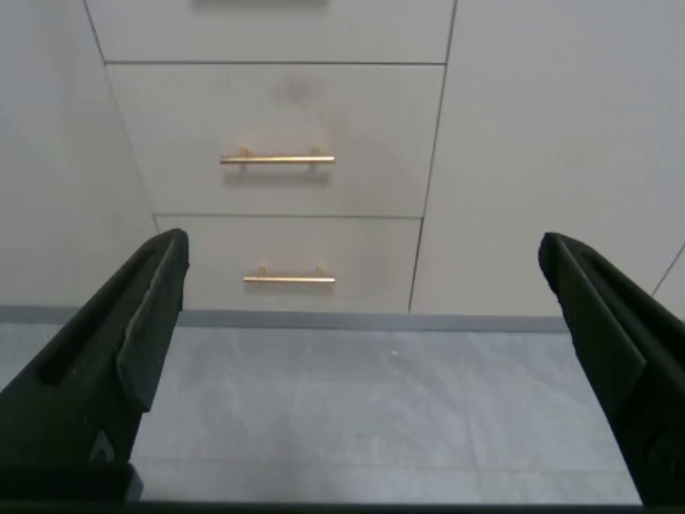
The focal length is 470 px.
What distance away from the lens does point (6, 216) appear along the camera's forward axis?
0.671 m

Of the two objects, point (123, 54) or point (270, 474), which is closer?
point (123, 54)

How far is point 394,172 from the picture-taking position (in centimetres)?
60.4

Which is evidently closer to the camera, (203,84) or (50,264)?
(203,84)

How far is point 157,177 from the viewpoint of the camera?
0.620 meters

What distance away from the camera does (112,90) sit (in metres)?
0.541

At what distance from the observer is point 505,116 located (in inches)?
21.68

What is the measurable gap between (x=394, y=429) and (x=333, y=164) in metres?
0.439

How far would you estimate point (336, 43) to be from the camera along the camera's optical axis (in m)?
0.499

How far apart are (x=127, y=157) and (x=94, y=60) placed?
12.5 centimetres

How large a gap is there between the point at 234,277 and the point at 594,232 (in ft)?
1.769

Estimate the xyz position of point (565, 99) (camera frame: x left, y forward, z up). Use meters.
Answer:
(-0.253, 0.537, 0.180)

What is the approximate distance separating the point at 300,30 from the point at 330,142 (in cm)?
13.3

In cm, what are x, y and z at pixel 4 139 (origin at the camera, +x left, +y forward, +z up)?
(43.4, 58.6, 15.1)

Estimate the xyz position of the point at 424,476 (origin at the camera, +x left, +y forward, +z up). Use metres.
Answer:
(-0.123, 0.711, -0.332)

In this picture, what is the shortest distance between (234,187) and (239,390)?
367 millimetres

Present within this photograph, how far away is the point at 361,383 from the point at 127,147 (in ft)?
1.718

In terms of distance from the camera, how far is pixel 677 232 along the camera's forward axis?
26.49 inches

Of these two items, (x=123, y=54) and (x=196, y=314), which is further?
(x=196, y=314)

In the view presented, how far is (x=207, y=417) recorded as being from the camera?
76.6cm

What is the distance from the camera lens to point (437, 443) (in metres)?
0.746
